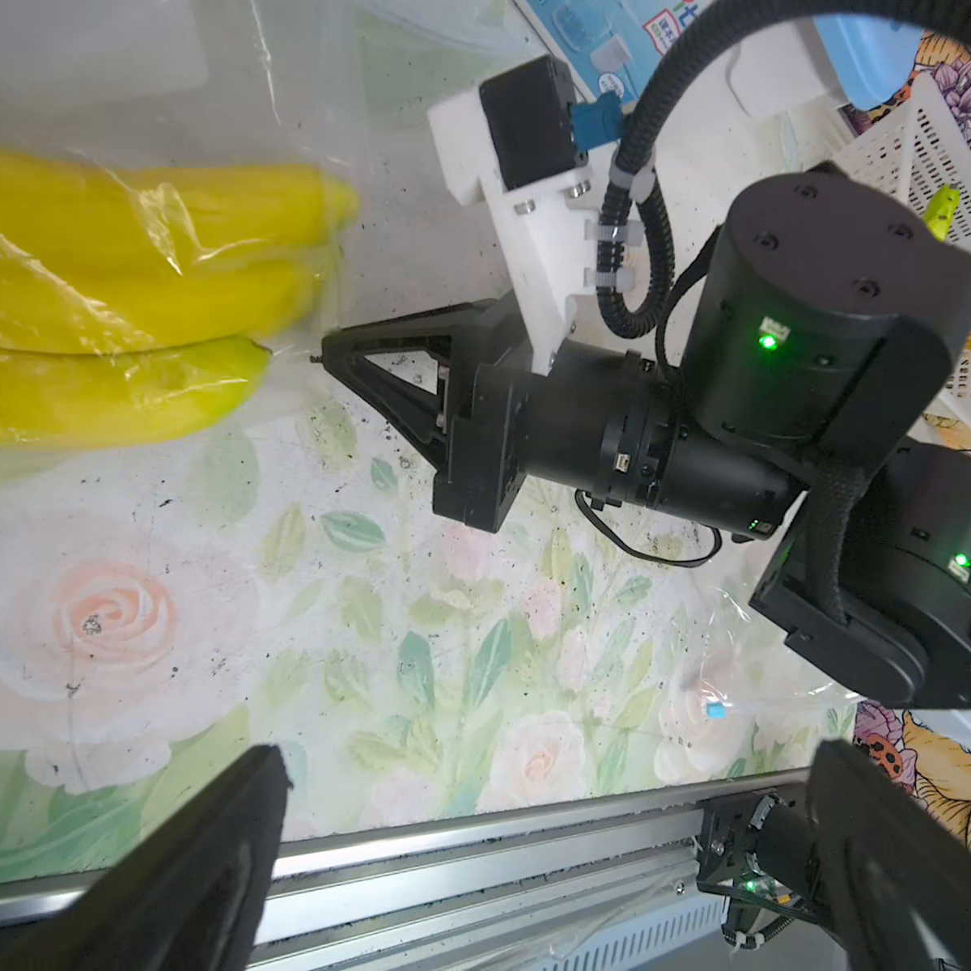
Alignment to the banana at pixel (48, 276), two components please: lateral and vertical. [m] Left: 0.172m and up: 0.059m.
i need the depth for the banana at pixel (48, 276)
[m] About 0.184m.
